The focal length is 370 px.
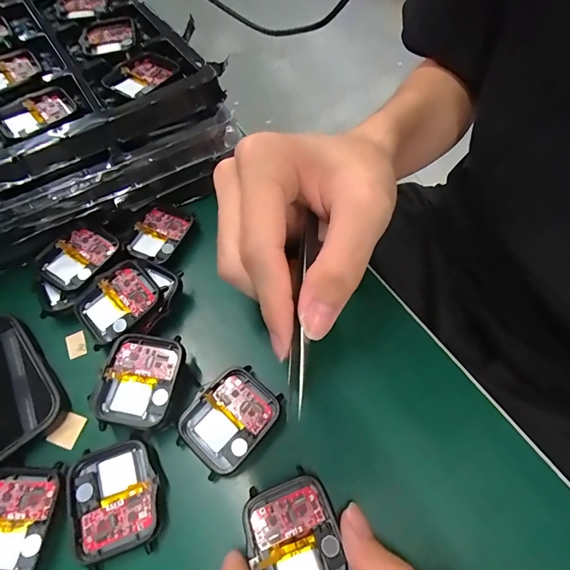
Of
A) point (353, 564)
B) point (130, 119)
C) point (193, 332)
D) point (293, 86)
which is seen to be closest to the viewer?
point (353, 564)

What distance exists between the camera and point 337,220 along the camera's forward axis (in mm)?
169

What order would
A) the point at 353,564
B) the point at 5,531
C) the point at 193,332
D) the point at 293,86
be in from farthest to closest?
the point at 293,86 → the point at 193,332 → the point at 5,531 → the point at 353,564

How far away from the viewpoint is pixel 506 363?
0.373 m

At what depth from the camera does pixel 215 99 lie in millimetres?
228

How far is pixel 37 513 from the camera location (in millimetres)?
164

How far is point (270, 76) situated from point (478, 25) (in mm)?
1423

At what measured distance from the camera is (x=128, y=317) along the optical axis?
0.661ft

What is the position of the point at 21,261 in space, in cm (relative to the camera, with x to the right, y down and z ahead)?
(-16.7, -1.5, 23.6)

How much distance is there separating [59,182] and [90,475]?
15.0 cm

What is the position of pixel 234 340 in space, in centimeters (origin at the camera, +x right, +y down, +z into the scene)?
(-3.5, 3.8, 25.6)

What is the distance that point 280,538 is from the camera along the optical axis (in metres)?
0.156

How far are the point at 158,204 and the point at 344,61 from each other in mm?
1896

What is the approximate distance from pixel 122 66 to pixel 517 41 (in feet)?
0.939

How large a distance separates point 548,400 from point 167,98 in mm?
398

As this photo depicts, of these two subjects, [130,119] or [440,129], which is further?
[440,129]

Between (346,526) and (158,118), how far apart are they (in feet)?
0.748

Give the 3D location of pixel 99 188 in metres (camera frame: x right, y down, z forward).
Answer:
(-0.108, -0.056, 0.218)

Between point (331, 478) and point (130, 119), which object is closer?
point (331, 478)

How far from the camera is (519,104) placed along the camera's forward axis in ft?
0.981

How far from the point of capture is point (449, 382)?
20.7 cm

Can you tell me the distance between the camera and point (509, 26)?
281 mm

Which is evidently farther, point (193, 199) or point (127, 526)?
point (193, 199)
